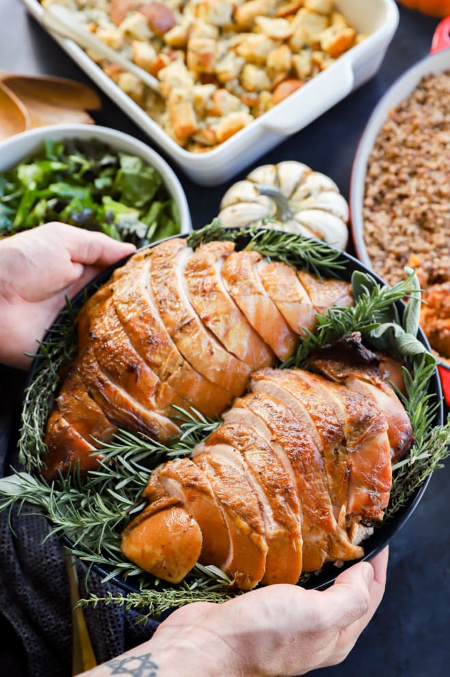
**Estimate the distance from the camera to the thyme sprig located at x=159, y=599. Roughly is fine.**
56 cm

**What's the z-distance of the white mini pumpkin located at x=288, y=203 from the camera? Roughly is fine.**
77 cm

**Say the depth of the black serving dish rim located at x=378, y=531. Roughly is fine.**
60 cm

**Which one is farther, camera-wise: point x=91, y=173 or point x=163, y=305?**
point x=91, y=173

